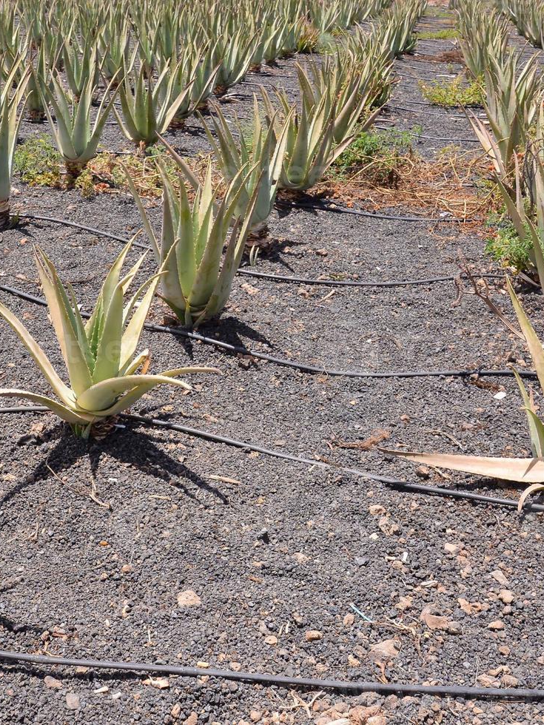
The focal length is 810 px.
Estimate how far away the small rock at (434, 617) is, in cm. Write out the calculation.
Endpoints: (419, 613), (448, 627)
Actual size ~ 6.9 cm
Apparent size = sqrt((448 - 419)**2 + (627 - 613)**2) = 32 px
Distance = focal length * actual size / apparent size = 810 * 6.9 / 32 = 174.7 cm
